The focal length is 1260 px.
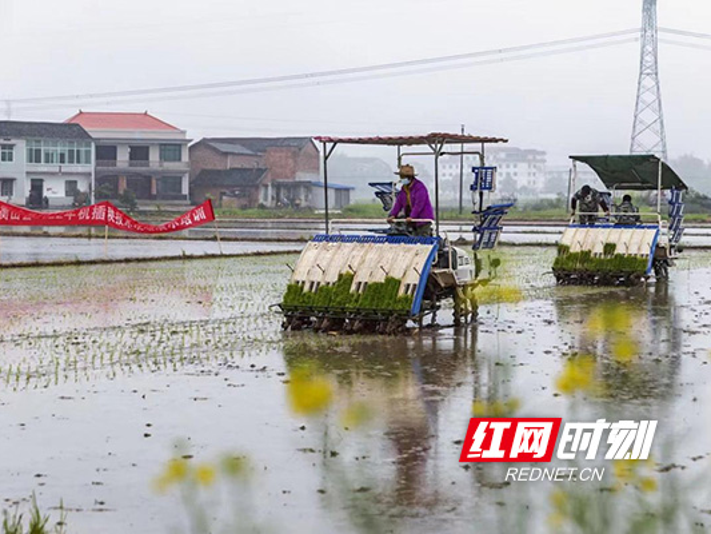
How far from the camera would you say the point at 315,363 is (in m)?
13.0

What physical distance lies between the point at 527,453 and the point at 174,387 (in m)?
4.39

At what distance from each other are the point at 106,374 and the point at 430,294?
5.33 meters

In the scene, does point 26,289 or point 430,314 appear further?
point 26,289

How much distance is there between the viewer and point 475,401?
10.6m

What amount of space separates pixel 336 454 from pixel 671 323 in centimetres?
963

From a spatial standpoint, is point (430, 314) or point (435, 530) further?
point (430, 314)

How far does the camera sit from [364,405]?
410 inches

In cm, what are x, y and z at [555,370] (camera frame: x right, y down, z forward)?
(199, 103, 1251)

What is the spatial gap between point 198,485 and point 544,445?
226 cm

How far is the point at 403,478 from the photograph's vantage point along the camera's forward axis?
308 inches

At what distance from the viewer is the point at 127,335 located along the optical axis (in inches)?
602

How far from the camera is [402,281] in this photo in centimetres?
1527

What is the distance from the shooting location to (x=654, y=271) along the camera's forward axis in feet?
84.3

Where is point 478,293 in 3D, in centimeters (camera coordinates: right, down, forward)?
(206, 44, 2108)

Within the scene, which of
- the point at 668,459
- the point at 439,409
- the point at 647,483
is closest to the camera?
the point at 647,483

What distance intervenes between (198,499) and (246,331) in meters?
8.50

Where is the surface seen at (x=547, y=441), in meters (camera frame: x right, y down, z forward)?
(1.24, 1.12, 8.10)

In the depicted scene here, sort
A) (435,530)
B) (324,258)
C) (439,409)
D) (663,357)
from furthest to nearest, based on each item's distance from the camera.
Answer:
(324,258), (663,357), (439,409), (435,530)

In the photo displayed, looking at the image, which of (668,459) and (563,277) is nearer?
(668,459)

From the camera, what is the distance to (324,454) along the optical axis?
848 centimetres

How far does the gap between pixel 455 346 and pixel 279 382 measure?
3.29 meters

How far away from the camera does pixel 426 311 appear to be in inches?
628
